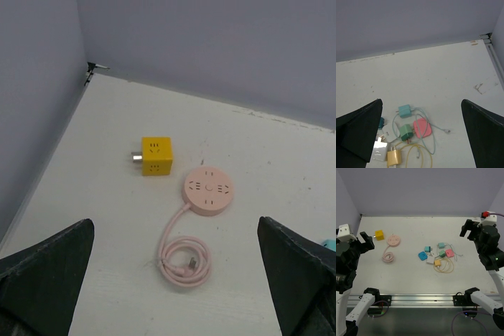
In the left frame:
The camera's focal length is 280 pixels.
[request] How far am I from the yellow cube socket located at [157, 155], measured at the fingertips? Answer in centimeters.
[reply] 40.6 centimeters.
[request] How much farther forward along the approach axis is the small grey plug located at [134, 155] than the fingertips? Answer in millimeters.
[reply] 334 millimeters in the pointing direction.
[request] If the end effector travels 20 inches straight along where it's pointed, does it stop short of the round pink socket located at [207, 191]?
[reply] no
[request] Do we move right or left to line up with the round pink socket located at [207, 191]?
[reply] I'm going with right.
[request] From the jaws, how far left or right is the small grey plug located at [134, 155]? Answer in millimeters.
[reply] Just about 108 millimeters to the left.
